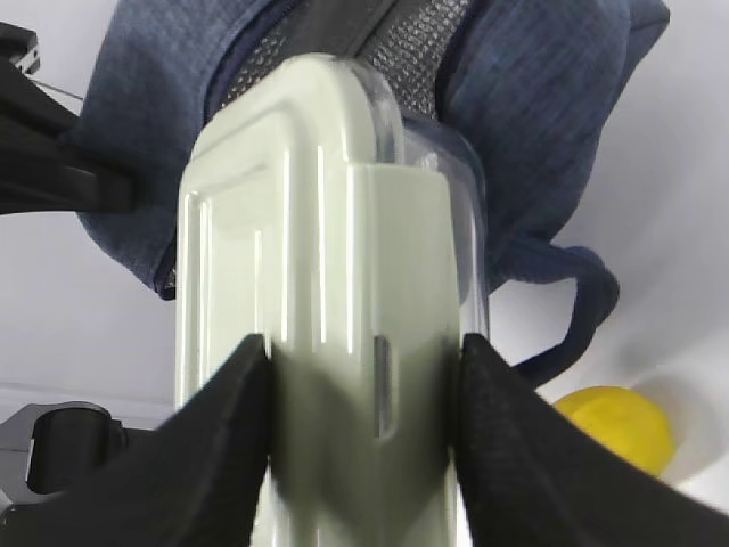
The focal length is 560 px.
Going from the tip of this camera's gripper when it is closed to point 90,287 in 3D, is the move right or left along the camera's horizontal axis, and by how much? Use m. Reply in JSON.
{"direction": "left", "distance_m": 0.382}

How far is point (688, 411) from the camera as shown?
259 millimetres

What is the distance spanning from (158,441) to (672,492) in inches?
2.58

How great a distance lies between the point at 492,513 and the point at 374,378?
2.7 centimetres

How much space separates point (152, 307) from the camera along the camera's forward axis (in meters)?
0.83

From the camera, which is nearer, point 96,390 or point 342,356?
point 342,356

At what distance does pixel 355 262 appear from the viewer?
0.285ft

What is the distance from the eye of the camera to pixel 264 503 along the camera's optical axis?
102 millimetres

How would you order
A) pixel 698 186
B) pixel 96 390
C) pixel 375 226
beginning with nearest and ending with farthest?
pixel 375 226 → pixel 698 186 → pixel 96 390

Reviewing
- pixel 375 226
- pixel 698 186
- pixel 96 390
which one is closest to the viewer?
pixel 375 226

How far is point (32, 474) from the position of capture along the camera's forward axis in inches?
18.07

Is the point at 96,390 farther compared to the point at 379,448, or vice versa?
the point at 96,390

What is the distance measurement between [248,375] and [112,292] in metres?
0.78

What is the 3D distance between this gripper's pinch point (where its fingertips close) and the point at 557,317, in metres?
0.24

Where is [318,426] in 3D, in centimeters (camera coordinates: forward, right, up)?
(9.3, -0.8, -2.9)

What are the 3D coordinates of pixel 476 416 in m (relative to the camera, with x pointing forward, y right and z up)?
(0.094, 0.018, -0.027)

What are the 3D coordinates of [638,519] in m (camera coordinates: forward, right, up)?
(0.059, 0.029, -0.028)

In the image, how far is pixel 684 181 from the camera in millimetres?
289

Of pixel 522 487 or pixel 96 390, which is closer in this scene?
pixel 522 487

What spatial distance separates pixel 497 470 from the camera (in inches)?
3.26

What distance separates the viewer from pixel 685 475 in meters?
0.25

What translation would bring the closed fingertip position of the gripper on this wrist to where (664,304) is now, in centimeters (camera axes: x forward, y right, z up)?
(16.0, 15.0, -0.1)

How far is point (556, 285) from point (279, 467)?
27.0cm

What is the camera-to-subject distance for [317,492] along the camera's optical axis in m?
0.09

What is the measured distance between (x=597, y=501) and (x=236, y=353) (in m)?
0.07

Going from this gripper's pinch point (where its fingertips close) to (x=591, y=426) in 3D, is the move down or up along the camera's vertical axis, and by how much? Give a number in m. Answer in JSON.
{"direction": "down", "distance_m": 0.052}

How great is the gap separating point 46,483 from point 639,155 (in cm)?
50.0
